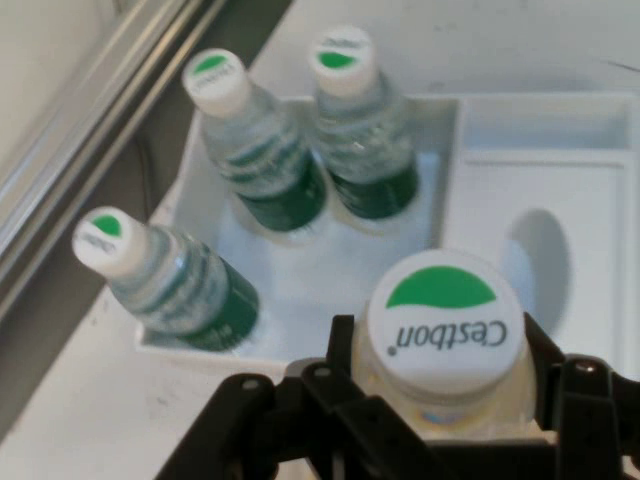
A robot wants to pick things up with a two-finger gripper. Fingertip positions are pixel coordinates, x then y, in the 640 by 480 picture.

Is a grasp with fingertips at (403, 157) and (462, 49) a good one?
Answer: No

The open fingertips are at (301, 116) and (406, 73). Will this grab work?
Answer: Yes

